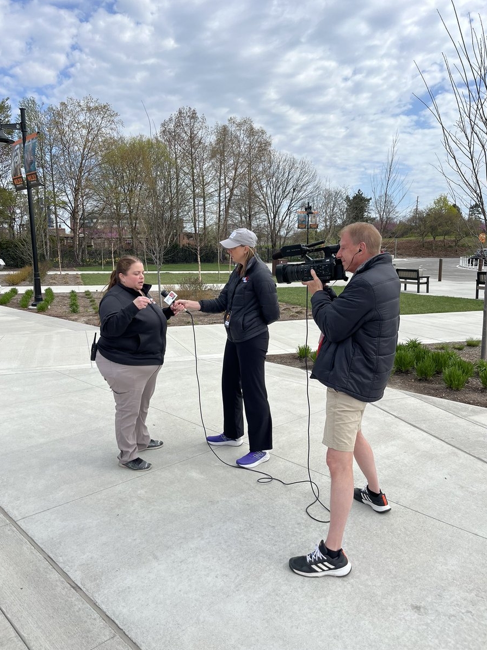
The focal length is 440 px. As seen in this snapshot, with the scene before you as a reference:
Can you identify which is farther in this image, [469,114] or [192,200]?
[192,200]

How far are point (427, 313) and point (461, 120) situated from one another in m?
6.91

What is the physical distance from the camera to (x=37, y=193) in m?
32.6

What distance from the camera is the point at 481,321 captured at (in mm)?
10637

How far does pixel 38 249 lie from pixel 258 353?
29.8 m

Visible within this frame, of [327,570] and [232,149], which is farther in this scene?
[232,149]

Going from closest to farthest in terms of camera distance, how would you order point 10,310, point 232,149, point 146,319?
point 146,319
point 10,310
point 232,149

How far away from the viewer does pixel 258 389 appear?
3.43 meters

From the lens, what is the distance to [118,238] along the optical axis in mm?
42070

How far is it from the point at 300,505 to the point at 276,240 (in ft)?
138

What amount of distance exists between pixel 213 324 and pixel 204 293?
97.3 inches

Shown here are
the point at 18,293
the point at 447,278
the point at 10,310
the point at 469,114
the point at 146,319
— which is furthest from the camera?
the point at 447,278

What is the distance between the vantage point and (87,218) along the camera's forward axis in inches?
1841

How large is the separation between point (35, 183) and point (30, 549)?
1321cm

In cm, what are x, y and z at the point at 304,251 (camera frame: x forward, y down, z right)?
(268, -44, 37)

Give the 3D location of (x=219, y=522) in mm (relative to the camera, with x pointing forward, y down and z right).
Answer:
(2732, 1215, -148)

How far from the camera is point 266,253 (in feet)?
147

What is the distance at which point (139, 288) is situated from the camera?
3416 mm

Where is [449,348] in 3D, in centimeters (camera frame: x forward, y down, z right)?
(763, 40, 355)

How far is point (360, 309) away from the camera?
2.12 metres

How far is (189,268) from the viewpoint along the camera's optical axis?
41.5 metres

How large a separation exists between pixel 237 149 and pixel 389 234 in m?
17.7

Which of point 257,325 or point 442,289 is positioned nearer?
point 257,325
